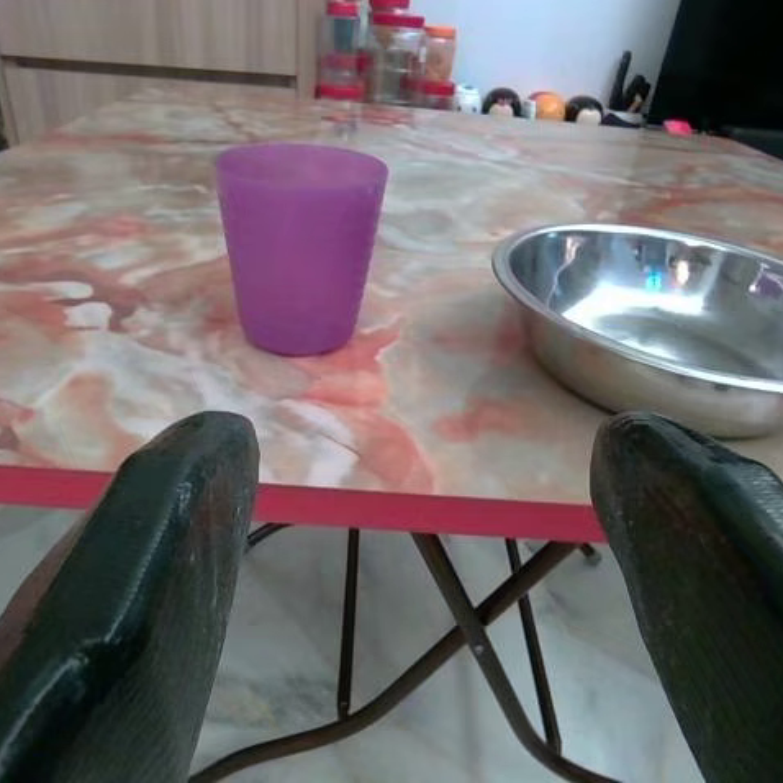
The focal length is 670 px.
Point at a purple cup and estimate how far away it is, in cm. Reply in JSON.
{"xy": [280, 226], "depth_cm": 26.8}
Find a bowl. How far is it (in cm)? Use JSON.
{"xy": [718, 336], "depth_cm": 33.5}
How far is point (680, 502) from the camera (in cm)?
7.5
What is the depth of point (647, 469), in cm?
8.5
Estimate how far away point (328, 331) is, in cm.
30.7
